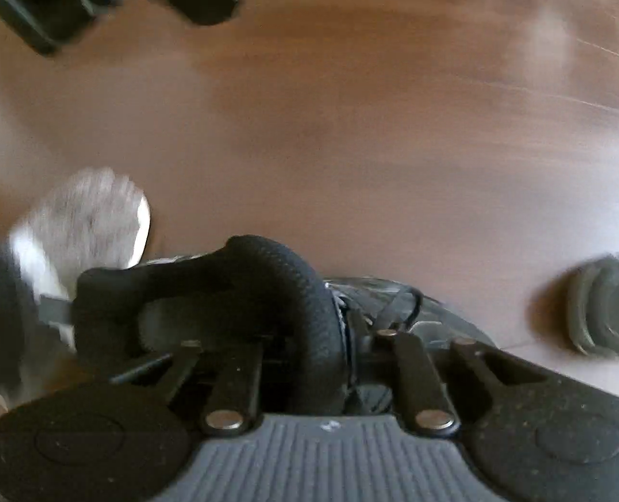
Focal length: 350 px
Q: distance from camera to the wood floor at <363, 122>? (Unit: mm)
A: approximately 395 mm
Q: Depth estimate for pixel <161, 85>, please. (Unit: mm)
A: approximately 427 mm
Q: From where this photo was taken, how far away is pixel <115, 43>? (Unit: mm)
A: approximately 461 mm
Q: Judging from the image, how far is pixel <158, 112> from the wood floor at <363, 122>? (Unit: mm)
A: approximately 267 mm
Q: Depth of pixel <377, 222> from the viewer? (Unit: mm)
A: approximately 363 mm
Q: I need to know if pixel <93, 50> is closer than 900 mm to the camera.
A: yes
